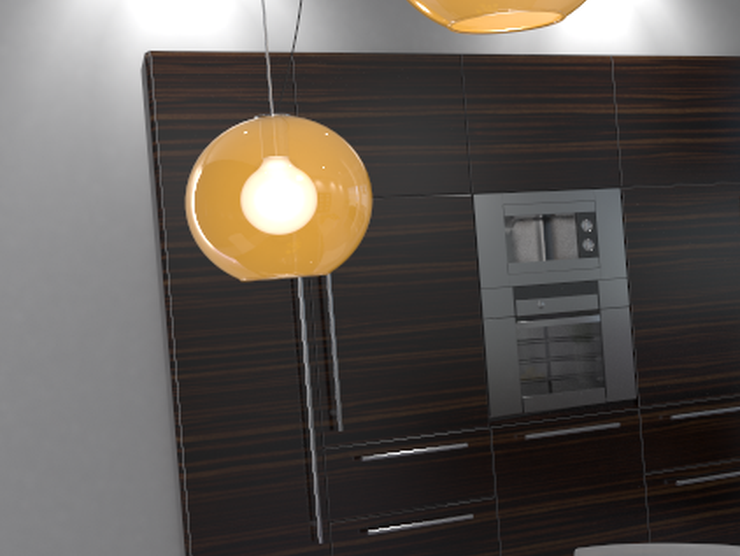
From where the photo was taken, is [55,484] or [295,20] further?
[295,20]

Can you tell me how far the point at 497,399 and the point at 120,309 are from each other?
171cm

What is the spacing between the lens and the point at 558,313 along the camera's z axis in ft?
22.5

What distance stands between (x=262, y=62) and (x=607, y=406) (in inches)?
86.5

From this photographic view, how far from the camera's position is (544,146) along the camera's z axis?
684cm

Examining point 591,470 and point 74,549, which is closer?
point 74,549

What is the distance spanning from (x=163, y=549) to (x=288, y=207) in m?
3.43

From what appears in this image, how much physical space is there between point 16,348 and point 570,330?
2456 mm

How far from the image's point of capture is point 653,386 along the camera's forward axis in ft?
23.1

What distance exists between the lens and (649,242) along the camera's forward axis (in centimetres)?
709

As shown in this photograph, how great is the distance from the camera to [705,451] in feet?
23.6

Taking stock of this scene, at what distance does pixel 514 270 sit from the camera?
6733mm

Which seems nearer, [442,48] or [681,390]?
[442,48]

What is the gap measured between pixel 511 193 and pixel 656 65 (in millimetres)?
1021

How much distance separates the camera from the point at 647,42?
23.7 feet

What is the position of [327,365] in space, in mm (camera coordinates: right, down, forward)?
(-173, 355, 6277)

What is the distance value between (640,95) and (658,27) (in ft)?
1.25

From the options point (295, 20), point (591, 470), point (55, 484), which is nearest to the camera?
point (55, 484)

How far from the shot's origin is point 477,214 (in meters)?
6.66

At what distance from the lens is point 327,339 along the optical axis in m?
6.29

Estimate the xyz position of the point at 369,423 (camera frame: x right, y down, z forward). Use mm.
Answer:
(-4, 596, 6355)

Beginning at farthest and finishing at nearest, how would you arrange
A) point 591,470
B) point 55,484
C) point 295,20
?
point 591,470 > point 295,20 > point 55,484

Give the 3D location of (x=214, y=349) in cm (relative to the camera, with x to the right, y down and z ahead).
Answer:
(-60, 28, 605)
